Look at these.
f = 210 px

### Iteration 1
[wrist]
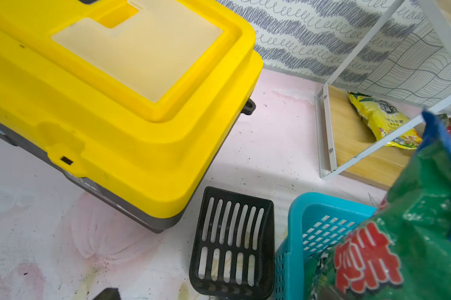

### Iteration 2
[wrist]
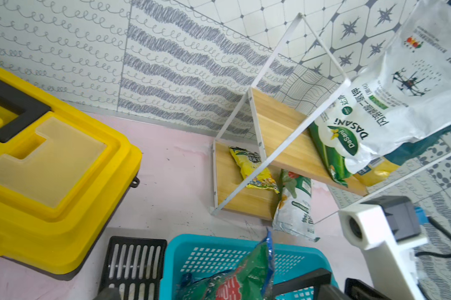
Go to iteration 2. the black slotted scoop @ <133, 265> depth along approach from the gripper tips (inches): 7.8
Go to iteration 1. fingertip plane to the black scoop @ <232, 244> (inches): 5.7
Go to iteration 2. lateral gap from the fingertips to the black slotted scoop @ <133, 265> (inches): left 5.9
